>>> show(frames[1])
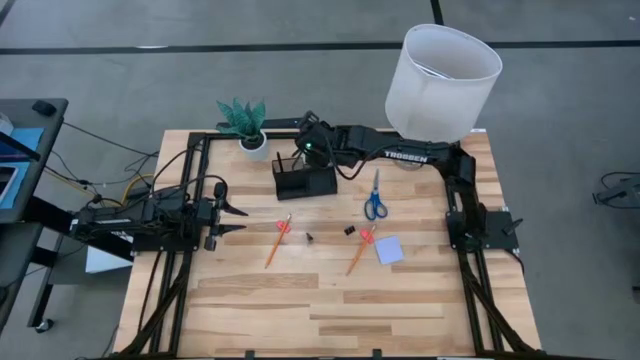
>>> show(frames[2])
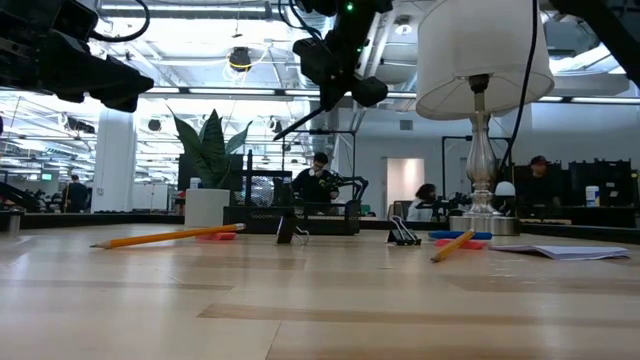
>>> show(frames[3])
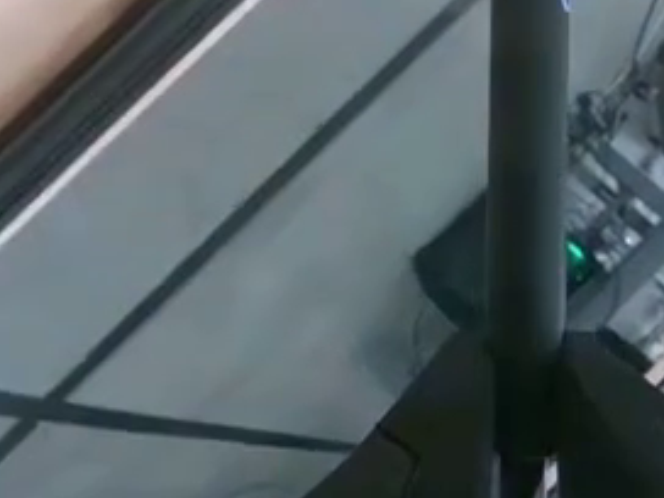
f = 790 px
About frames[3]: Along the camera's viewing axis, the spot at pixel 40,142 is 12.5 inches out.
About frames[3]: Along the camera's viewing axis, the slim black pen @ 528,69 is 3.6 inches out.
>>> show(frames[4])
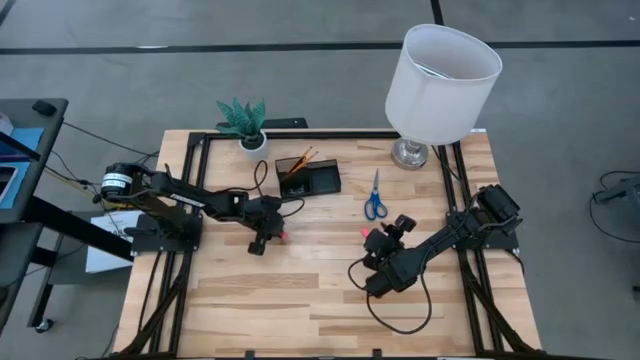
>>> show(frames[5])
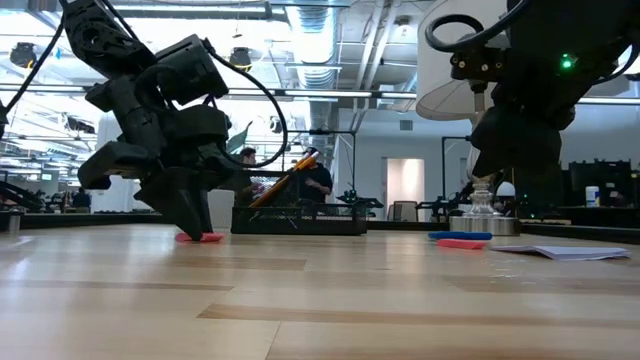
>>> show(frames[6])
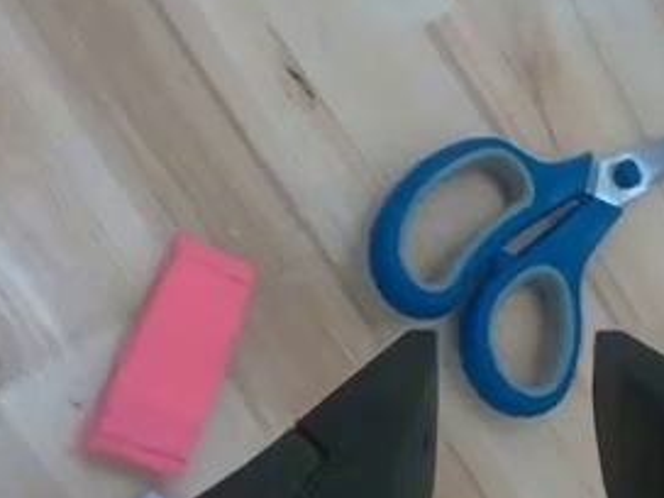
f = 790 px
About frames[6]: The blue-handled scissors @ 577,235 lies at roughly 9.3 inches from the camera.
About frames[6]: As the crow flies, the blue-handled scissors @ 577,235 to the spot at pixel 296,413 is 4.2 inches.
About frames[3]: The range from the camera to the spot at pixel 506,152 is 3.7 inches.
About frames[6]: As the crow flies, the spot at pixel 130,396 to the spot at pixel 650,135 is 8.5 inches.
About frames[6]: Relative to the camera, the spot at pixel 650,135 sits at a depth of 11.4 inches.
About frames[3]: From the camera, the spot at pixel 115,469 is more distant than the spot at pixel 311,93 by 25.3 inches.
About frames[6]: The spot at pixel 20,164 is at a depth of 6.7 inches.
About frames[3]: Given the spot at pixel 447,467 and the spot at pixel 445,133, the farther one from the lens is the spot at pixel 445,133.
